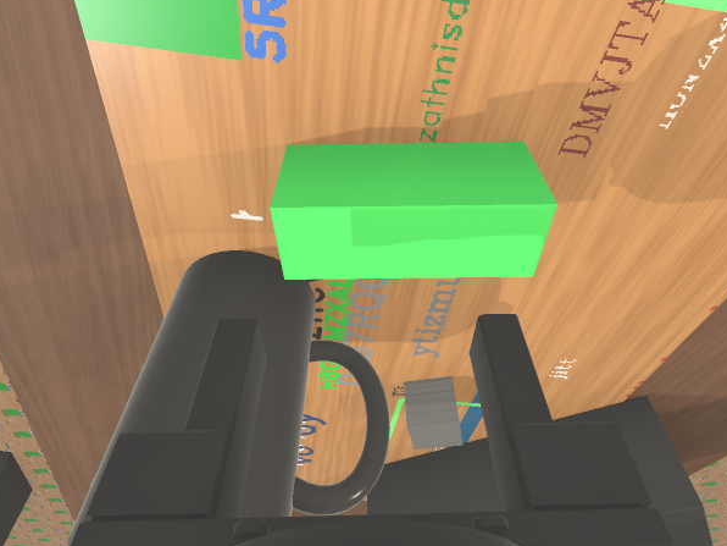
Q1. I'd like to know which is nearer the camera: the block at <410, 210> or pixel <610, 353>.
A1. The block at <410, 210> is in front.

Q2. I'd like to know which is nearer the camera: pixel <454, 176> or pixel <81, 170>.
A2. Pixel <454, 176> is in front.

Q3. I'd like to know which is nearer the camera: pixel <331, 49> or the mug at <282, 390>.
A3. Pixel <331, 49> is in front.

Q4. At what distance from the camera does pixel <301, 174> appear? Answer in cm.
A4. Pixel <301, 174> sits about 15.1 cm away.

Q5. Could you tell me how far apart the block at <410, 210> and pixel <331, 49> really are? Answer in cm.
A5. Best guess: 5.9 cm.

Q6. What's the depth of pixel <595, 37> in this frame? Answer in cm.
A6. Depth: 14.0 cm.

